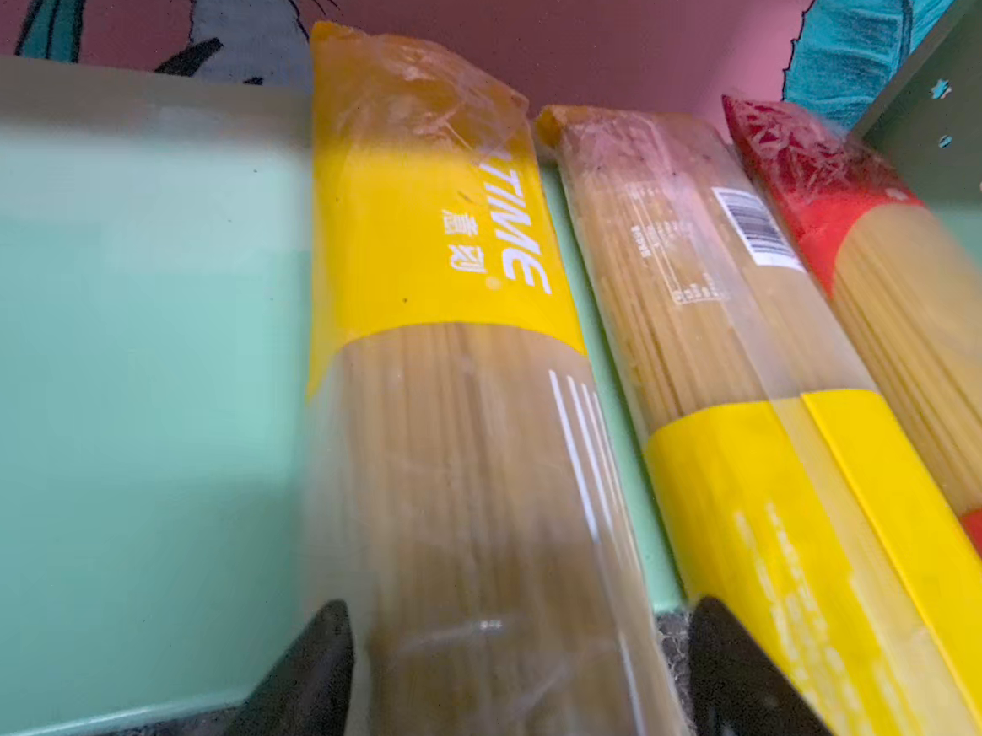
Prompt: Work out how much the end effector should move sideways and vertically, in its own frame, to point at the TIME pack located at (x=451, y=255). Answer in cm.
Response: left by 1.6 cm and up by 3.1 cm

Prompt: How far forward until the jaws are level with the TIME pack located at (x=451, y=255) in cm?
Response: 7.9 cm

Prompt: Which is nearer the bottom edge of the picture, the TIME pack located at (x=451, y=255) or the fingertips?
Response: the fingertips

